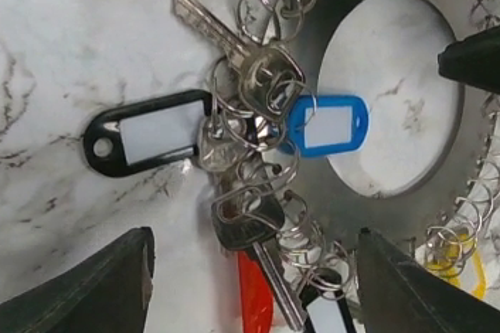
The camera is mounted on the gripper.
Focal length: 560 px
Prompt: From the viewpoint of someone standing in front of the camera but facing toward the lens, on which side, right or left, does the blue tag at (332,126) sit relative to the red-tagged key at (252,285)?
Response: Left

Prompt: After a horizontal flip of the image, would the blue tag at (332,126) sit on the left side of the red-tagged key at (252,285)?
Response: Yes

